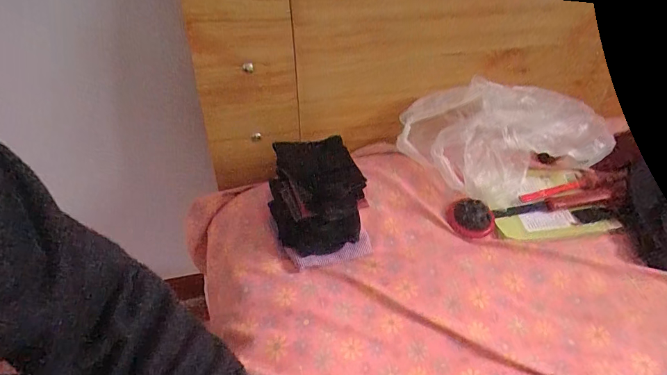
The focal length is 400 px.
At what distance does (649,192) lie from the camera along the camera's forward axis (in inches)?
24.28

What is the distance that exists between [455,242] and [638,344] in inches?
9.95

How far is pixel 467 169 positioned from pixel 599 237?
0.229 meters

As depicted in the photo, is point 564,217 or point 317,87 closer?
point 317,87

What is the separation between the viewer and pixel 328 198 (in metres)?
0.537

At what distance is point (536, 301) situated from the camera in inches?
21.47

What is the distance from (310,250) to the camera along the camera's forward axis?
1.881 feet

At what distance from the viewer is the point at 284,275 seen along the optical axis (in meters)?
0.566

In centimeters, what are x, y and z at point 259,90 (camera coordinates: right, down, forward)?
(-11.2, -14.7, 60.4)

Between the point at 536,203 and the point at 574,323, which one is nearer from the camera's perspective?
the point at 574,323

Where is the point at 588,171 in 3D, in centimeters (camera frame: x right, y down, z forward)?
(41.2, -2.5, 64.4)

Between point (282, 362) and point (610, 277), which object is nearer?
point (282, 362)

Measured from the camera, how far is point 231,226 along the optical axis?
64.3 cm

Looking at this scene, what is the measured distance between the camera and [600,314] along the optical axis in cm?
52.6

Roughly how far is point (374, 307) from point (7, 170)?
0.426 m

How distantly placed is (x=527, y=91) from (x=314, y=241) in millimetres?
386

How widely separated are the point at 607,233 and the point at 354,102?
0.436m

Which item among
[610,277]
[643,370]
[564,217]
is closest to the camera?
[643,370]

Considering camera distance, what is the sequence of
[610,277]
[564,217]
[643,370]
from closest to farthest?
[643,370] < [610,277] < [564,217]

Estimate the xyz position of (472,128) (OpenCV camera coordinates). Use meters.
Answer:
(0.201, -0.086, 0.577)

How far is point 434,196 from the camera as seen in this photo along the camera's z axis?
0.629 meters

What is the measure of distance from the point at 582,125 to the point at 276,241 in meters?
0.518

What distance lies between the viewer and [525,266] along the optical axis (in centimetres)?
57.5
